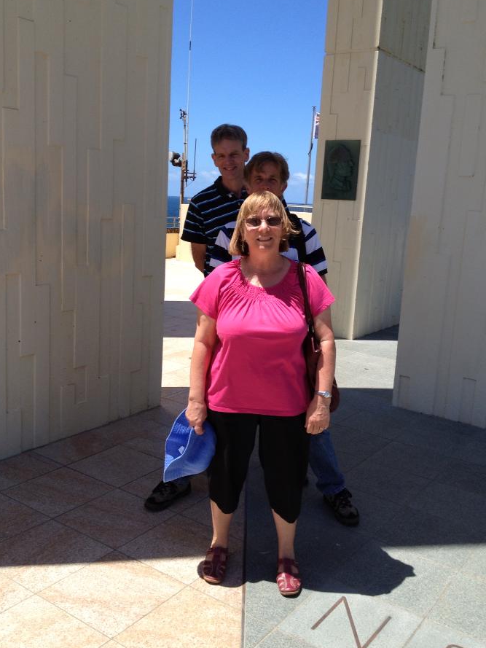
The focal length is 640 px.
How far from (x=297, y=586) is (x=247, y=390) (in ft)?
2.89

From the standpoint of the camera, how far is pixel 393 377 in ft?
20.2

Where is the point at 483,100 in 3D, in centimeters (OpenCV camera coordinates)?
(171, -159, 452)

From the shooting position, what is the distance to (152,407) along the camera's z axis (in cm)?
496

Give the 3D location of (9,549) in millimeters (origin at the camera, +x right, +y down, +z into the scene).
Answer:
(-1070, 1033, 2939)

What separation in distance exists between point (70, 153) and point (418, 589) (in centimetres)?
307

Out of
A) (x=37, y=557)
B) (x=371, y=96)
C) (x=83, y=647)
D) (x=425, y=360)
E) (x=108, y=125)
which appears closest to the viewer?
(x=83, y=647)

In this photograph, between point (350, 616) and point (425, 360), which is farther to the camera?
point (425, 360)

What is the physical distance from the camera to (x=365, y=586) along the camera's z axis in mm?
2783

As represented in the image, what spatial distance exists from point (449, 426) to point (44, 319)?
305 cm

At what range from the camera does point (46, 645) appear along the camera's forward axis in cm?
234

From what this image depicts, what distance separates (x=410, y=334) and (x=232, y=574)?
2.81 m

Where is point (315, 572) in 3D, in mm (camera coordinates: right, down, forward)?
(324, 1114, 2872)

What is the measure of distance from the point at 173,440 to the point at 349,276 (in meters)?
5.22

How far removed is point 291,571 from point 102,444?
1859 millimetres

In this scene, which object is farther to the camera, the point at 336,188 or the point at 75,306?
the point at 336,188

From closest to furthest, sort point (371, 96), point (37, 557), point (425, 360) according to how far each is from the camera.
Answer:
point (37, 557)
point (425, 360)
point (371, 96)

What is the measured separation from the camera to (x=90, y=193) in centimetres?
409

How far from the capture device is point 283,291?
2.53m

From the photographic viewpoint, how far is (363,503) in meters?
3.54

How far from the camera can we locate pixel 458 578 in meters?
2.88

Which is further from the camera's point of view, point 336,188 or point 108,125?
point 336,188

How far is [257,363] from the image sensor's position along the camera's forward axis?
8.09ft
